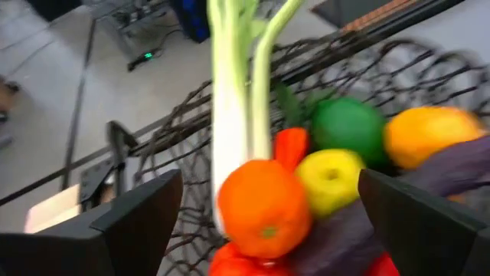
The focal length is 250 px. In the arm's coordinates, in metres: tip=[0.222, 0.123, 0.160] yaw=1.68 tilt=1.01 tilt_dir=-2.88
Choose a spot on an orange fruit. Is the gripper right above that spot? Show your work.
Orange fruit: pixel (263, 207)
Spot straight below the gripper: (287, 227)
Error right in the image ≈ -0.013 m
Error up in the image ≈ 0.009 m
Image right, in the arm's axes = (cos(yaw), sin(yaw)) = (cos(1.68), sin(1.68)) = (-0.109, 0.994)
Image up, in the arm's axes = (-sin(yaw), cos(yaw)) = (-0.994, -0.109)
Move = error right × image right + error up × image up = -0.013 × (-0.109, 0.994) + 0.009 × (-0.994, -0.109) = (-0.008, -0.014) m
Target = tip + move = (0.222, 0.123) + (-0.008, -0.014) = (0.214, 0.109) m
Distance to move = √((-0.008)² + (-0.014)²) = 0.016 m
Lined up (within 0.02 m)? 0.016 < 0.02, so yes
